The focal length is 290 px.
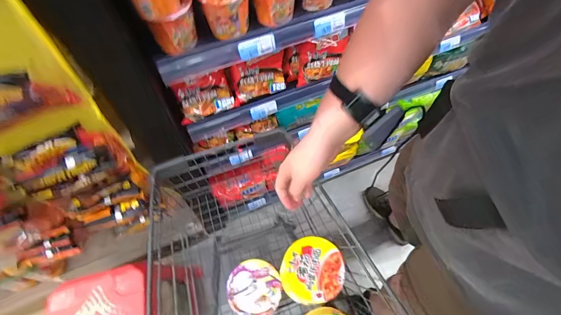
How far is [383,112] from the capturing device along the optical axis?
1.388 feet

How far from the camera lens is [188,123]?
792 millimetres

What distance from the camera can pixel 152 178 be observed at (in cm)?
68.2

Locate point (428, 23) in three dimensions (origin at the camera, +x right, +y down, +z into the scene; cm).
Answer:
(18.2, -16.5, 36.1)

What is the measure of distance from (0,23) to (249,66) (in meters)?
0.498

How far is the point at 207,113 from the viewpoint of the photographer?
78.8 cm

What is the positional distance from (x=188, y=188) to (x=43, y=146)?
1.320 feet

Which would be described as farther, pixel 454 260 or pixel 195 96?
pixel 195 96

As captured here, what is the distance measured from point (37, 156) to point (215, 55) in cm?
37.5

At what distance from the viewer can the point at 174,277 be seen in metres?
1.017

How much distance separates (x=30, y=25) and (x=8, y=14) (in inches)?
0.91

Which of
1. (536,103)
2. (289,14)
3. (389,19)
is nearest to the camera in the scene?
(536,103)

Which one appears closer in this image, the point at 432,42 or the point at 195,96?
the point at 432,42

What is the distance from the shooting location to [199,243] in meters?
1.260

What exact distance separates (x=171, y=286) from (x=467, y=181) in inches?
38.85

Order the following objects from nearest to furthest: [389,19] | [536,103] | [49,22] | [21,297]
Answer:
[536,103] < [389,19] < [49,22] < [21,297]

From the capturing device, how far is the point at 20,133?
0.450 metres

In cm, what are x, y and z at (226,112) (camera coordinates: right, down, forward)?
(-15.0, -12.5, 81.4)

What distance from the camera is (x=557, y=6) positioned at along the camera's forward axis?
0.603 feet

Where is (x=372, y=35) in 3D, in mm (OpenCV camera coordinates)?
(119, -159, 381)

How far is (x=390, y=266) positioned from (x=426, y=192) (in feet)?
3.071

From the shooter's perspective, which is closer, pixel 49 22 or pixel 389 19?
pixel 389 19

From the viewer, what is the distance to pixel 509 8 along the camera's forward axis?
21.9cm
